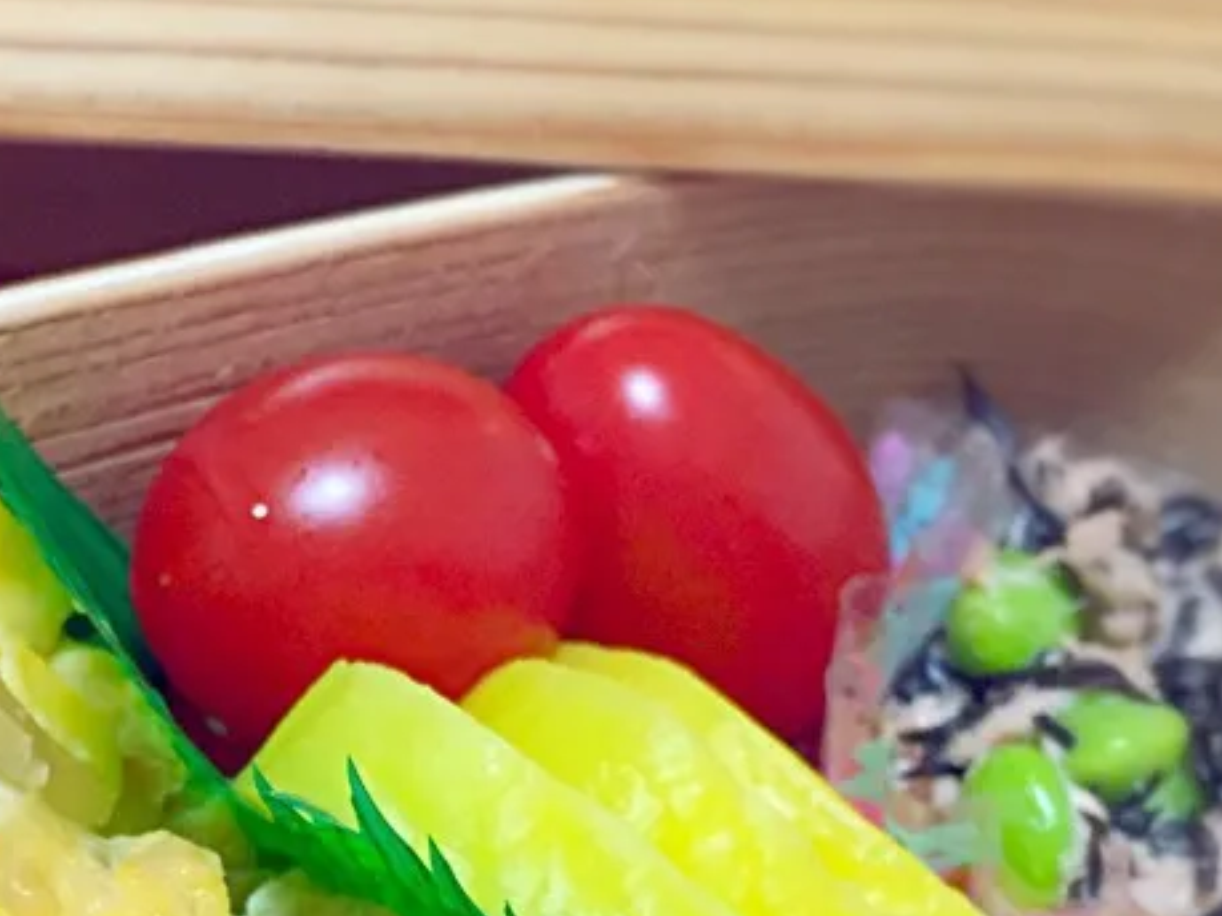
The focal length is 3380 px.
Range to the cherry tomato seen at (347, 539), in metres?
Around 0.210 m.
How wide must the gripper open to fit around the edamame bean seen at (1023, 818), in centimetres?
Around 0.7 cm.
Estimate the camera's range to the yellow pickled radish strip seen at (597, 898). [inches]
Around 7.7 in.
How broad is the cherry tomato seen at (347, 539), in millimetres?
Around 28 mm.
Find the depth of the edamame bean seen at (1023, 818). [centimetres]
Around 23.0 cm.
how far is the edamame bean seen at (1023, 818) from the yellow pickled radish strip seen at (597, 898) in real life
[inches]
Around 1.9 in.
